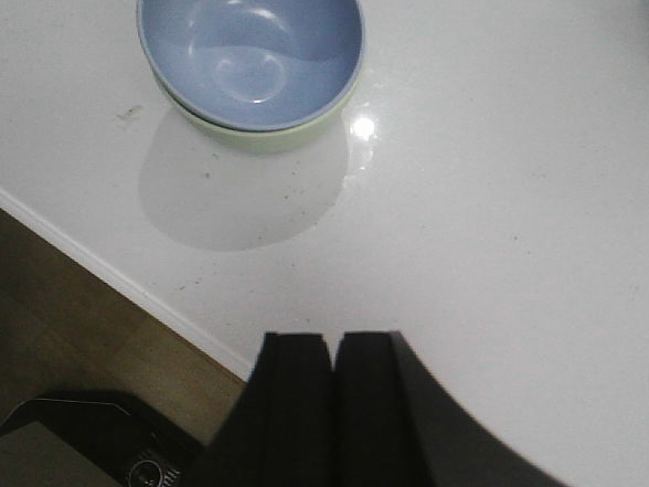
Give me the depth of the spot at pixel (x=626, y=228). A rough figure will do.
around 37cm
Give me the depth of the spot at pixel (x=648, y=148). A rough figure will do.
around 39cm
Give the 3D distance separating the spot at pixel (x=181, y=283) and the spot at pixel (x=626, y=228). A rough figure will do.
around 29cm
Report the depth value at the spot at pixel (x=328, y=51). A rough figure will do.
around 37cm
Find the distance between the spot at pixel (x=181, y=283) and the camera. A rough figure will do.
around 34cm
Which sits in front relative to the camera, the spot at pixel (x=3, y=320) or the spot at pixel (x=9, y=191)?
the spot at pixel (x=9, y=191)
